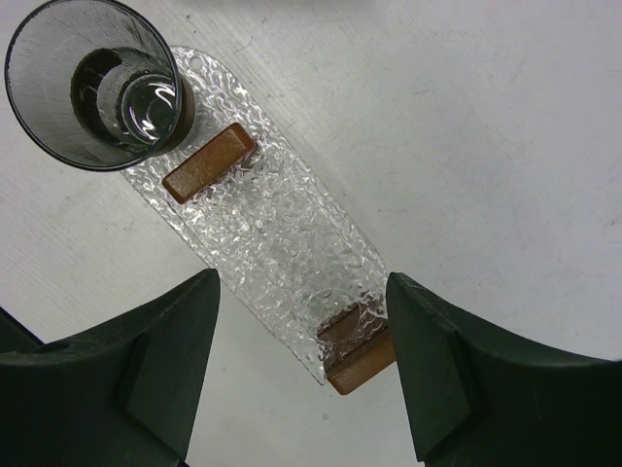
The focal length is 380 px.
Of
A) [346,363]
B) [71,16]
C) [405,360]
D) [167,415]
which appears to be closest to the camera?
[167,415]

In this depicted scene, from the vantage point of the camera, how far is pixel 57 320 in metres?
0.32

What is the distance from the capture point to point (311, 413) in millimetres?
358

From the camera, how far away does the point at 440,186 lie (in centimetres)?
32.7

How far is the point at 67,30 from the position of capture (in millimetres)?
193

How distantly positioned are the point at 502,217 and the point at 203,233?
26.0 cm

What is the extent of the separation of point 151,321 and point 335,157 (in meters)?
0.24

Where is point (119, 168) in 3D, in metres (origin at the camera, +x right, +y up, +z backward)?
(-0.096, 0.032, -0.192)

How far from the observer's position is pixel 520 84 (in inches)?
12.42

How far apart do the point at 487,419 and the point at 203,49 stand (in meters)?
0.30

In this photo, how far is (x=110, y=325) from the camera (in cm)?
8.9

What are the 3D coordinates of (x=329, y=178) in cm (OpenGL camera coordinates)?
(1.7, 4.4, -31.7)

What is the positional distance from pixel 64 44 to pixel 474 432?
0.809 ft

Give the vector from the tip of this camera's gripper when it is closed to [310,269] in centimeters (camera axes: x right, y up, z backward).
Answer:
(0.4, -1.4, -17.9)

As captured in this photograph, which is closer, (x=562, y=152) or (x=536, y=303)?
(x=562, y=152)

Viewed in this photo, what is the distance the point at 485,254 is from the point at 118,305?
1.063 feet

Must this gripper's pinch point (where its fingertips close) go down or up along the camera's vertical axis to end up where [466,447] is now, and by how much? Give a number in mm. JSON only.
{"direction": "down", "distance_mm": 26}

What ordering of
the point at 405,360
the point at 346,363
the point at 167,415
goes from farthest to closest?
the point at 346,363 → the point at 405,360 → the point at 167,415

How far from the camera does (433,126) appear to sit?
1.038 feet

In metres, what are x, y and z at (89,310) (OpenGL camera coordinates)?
(-0.186, -0.067, -0.321)

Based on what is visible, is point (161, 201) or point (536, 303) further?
point (536, 303)

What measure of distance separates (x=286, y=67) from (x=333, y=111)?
0.05 meters

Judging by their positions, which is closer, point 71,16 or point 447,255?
point 71,16

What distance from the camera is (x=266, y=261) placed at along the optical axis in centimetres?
32.5

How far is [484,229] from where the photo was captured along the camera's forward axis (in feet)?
1.11

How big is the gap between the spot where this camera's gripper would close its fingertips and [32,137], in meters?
0.15

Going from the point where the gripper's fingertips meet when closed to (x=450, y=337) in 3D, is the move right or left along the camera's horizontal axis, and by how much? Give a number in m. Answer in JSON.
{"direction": "right", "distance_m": 0.034}
